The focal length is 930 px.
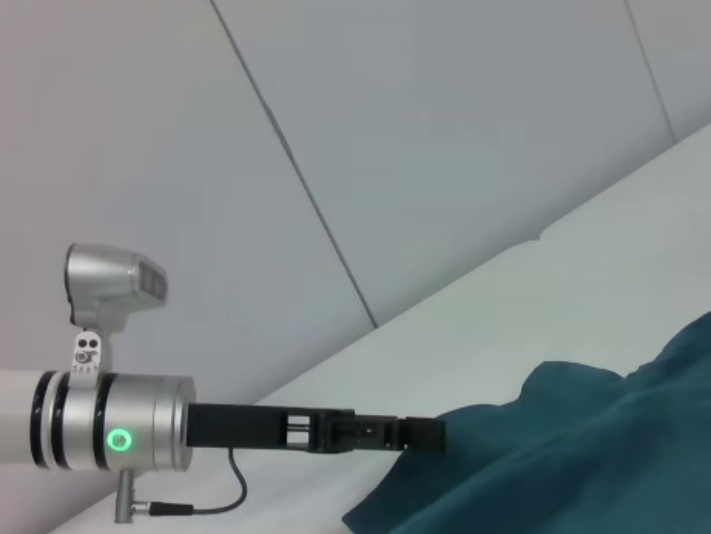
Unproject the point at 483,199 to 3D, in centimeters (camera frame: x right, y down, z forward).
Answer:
(12.7, -6.7, 92.7)

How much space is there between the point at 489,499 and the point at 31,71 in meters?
0.530

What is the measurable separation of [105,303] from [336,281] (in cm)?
38.7

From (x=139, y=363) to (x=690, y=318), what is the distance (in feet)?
1.563

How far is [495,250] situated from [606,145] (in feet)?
0.542

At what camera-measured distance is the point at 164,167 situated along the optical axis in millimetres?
828

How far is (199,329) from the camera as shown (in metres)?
0.854

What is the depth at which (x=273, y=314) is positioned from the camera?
0.874 m

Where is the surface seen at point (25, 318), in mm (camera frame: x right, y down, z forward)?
(-277, 44, 809)

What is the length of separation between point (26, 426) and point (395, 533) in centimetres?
19.3

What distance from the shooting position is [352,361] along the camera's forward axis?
2.712 feet

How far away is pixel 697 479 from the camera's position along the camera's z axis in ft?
1.401

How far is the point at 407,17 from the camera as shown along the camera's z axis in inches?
34.65

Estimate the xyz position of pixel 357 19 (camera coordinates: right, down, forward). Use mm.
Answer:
(2, -225, 866)

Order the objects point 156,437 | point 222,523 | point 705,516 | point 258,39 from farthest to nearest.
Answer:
1. point 258,39
2. point 222,523
3. point 156,437
4. point 705,516

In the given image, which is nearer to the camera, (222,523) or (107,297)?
(107,297)

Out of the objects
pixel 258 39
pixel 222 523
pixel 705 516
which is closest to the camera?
pixel 705 516

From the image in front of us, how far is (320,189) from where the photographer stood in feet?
2.869

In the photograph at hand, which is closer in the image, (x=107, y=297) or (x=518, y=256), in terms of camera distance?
(x=107, y=297)

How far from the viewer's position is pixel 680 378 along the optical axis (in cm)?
52.0

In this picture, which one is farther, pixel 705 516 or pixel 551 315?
pixel 551 315

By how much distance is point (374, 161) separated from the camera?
887 mm

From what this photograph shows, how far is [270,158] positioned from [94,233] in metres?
0.166
